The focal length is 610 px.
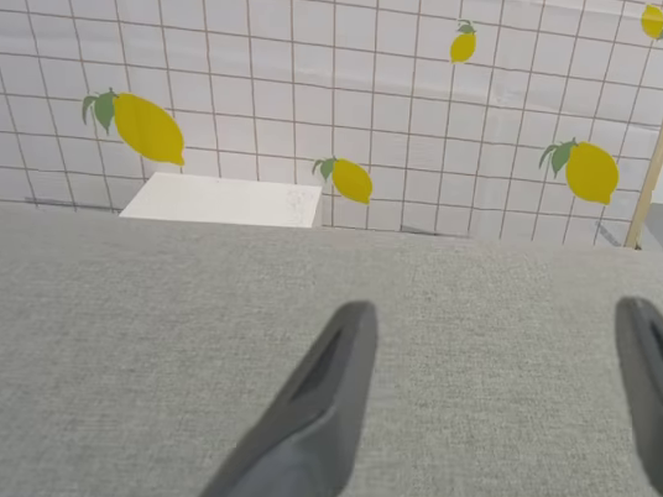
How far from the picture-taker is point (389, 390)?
227 millimetres

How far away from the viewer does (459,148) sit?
2.714ft

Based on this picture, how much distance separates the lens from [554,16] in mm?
720

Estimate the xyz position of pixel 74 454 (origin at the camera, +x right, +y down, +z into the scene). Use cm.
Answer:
(-7.9, 6.5, 20.7)

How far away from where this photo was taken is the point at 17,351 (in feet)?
0.824

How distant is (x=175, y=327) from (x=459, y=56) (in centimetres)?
61.5

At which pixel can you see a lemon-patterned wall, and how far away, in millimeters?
(178, 41), 799 millimeters

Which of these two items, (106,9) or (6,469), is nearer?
(6,469)

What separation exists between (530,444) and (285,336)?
10.9cm

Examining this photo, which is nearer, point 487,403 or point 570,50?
point 487,403

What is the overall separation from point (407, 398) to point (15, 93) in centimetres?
80.6

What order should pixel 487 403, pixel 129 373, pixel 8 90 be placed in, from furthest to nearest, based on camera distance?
pixel 8 90, pixel 129 373, pixel 487 403

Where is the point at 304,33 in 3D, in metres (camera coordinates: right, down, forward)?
(-0.029, -0.264, 0.775)

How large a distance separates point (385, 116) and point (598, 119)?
29.1cm

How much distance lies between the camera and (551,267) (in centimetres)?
31.3

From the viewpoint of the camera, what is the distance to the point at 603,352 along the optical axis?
0.797 feet

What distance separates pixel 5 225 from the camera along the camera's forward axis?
0.344 meters

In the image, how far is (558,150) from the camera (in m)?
0.808
